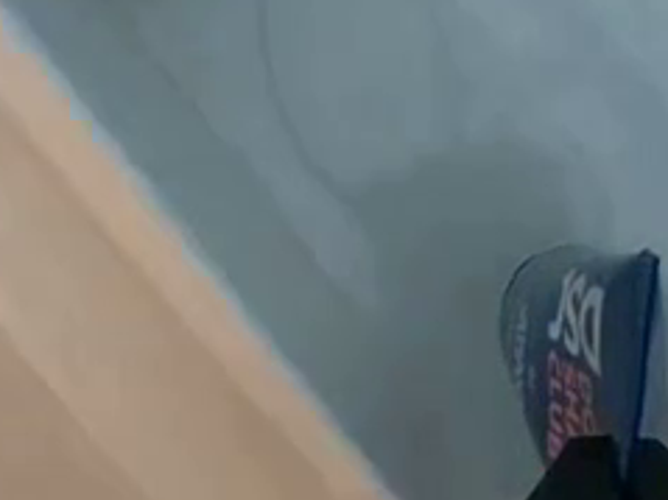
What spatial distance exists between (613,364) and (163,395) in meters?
0.130

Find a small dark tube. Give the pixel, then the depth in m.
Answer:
[582, 356], 0.116 m

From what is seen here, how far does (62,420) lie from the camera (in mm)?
217

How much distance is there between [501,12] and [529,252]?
5.2cm

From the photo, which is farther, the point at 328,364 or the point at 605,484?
the point at 328,364

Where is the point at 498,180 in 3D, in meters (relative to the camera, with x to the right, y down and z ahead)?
(0.036, -0.015, 0.197)

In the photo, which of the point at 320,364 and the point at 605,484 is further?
the point at 320,364

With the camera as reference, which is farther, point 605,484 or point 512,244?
point 512,244

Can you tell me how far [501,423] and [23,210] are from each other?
113 millimetres

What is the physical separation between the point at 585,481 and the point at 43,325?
0.513 ft

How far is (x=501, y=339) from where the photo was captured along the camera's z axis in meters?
0.185

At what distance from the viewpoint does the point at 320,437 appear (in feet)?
0.679

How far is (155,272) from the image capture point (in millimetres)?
212

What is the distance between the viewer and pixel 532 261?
0.621 feet

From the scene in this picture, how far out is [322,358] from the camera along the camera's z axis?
20.5 centimetres

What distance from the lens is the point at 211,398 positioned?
211 millimetres

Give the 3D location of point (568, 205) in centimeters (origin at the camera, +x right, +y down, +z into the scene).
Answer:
(5.1, -1.0, 19.5)

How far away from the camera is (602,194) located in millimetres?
193
